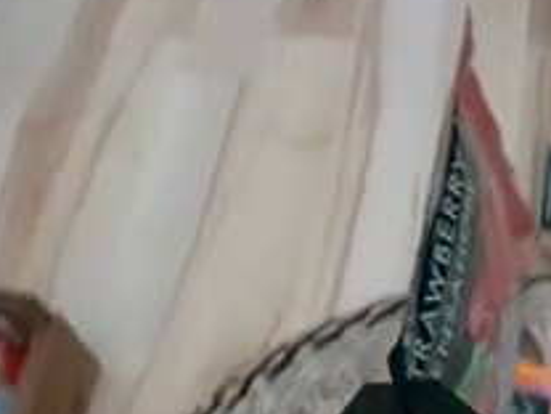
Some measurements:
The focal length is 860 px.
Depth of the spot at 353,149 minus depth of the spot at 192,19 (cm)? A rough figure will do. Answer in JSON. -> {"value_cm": -6}
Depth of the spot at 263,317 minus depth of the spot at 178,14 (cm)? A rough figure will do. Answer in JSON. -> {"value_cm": -10}
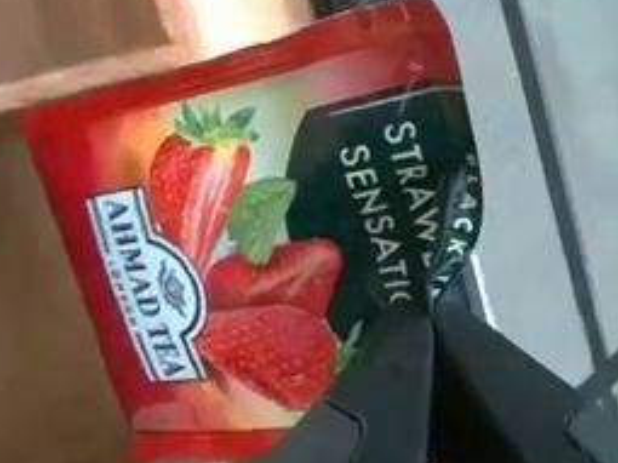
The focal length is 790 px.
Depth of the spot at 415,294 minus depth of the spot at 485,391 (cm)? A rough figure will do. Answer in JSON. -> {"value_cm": 3}
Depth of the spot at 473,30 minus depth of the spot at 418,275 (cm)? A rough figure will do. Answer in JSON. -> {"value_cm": 146}
